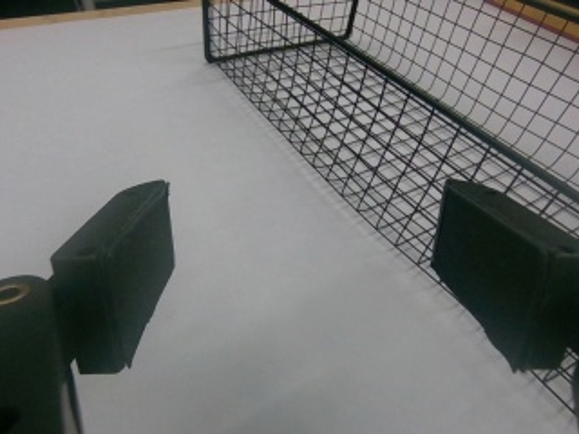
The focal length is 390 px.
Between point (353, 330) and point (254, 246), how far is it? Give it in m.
0.060 m
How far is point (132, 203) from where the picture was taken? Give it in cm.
8.7 cm
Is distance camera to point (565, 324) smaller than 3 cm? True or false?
false
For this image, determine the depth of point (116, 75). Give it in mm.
292 mm
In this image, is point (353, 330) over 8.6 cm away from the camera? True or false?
true
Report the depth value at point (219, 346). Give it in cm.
15.3 cm
